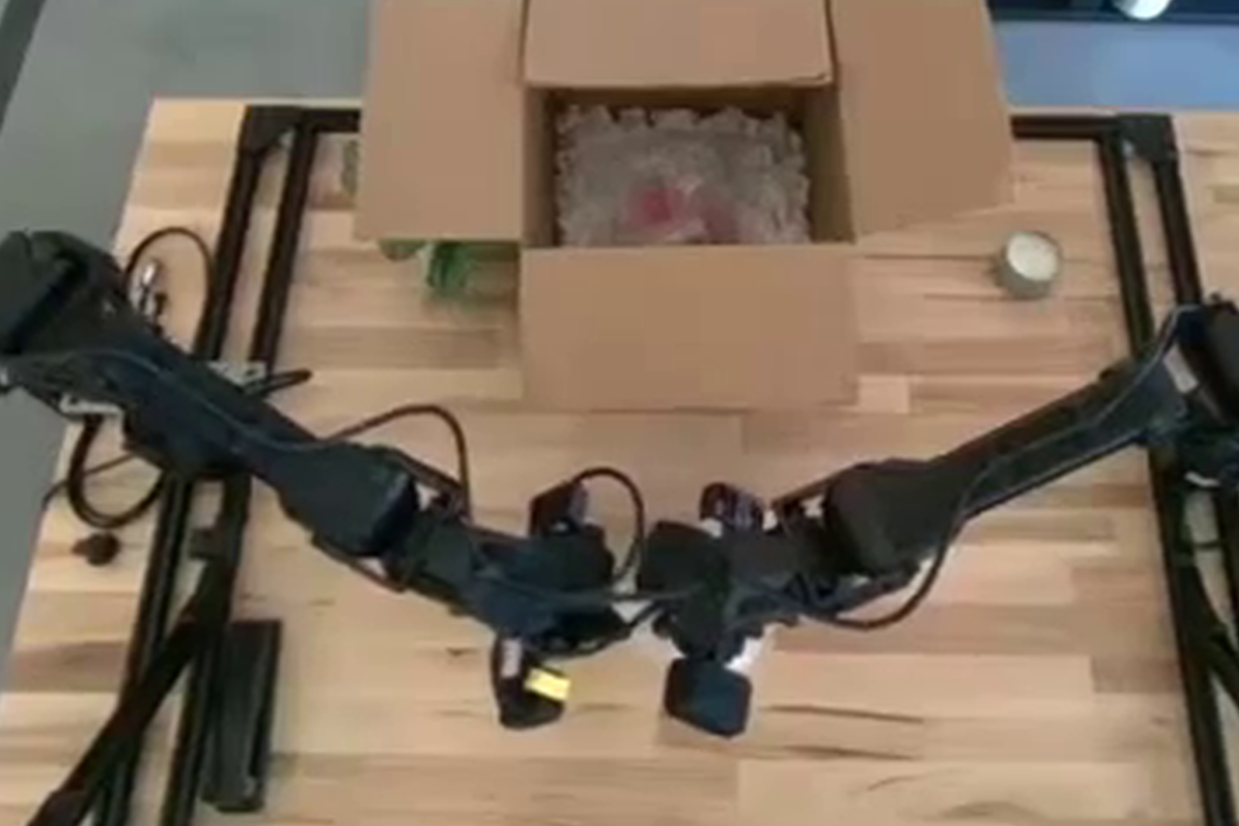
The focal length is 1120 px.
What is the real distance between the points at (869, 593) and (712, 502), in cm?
19.2
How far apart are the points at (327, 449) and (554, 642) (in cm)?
22.4
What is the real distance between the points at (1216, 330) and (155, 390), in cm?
65.1
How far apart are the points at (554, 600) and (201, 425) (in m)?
0.26
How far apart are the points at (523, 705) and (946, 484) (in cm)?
33.3
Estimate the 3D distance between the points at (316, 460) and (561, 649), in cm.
23.8
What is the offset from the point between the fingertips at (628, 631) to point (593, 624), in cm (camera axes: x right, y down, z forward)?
-2.4, -1.7, -4.0
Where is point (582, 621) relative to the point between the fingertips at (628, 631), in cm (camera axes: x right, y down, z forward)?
-3.0, -2.7, -6.3
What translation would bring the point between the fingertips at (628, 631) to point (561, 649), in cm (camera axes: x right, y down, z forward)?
-4.5, -0.6, -6.3
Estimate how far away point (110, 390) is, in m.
0.66
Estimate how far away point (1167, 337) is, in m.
0.68
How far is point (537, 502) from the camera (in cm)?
88.6
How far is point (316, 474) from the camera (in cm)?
71.7
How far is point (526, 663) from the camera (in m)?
0.80
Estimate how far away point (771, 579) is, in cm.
70.8
